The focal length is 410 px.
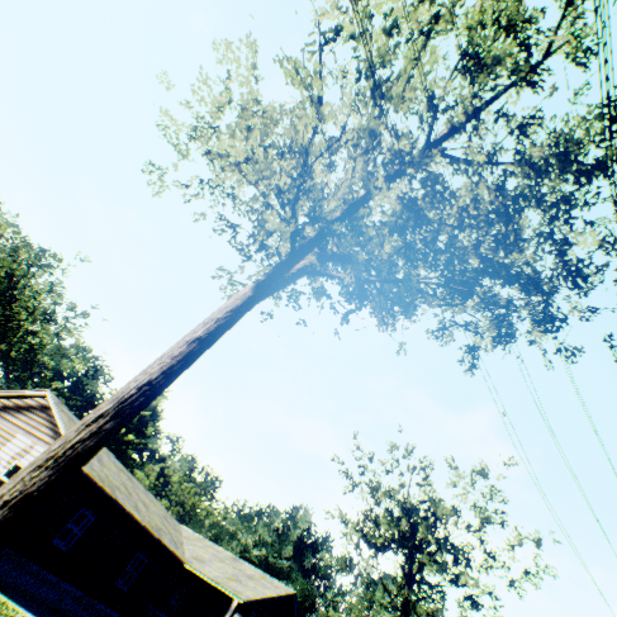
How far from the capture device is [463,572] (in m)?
27.1

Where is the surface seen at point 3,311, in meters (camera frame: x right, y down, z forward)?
(-32.31, 0.30, 45.66)

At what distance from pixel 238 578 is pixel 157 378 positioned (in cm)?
2158

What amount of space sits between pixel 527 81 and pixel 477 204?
5817mm

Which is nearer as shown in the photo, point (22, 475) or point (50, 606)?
point (22, 475)

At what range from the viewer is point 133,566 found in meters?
24.4

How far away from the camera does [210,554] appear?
87.1ft

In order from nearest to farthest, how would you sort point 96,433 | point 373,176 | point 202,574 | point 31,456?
point 96,433
point 373,176
point 31,456
point 202,574

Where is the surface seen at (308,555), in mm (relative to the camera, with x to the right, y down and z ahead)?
(259, 40664, 66380)

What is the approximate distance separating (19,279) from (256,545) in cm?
5103

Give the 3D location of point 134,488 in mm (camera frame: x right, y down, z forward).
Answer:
(-10108, 10615, 24553)

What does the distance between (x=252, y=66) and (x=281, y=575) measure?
75.4m

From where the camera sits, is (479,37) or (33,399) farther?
(33,399)

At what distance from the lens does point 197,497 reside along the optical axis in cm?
8075

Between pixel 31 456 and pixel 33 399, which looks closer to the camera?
pixel 31 456

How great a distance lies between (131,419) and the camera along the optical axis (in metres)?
7.49

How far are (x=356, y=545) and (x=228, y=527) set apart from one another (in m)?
40.3

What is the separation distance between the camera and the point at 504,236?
396 inches

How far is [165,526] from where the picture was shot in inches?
982

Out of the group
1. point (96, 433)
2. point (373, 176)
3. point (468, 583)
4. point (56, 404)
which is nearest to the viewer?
point (96, 433)

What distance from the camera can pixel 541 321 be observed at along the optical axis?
1071cm

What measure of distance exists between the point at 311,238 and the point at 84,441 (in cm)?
661

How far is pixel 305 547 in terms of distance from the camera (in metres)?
70.5
